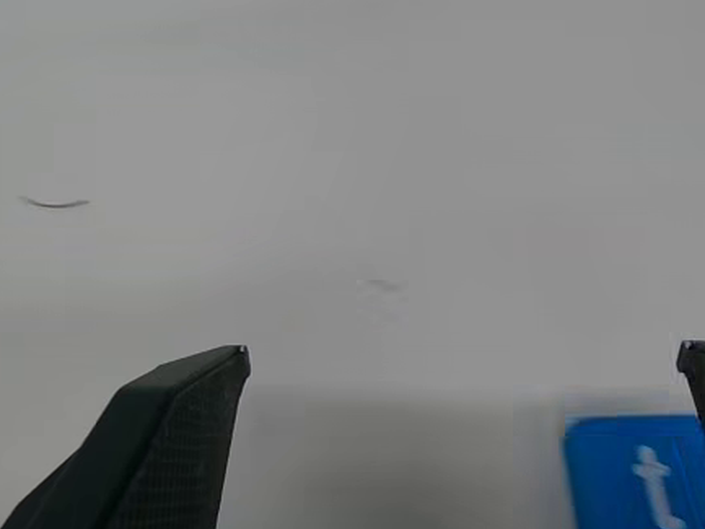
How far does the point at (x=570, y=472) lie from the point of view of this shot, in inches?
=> 5.3in
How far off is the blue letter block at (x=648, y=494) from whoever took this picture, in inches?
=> 4.9in
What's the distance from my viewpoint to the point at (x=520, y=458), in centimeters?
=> 13.8cm
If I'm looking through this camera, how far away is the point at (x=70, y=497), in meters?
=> 0.062m
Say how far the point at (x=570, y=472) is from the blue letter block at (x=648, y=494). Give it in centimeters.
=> 1.7cm
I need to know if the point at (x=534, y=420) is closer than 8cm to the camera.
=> no
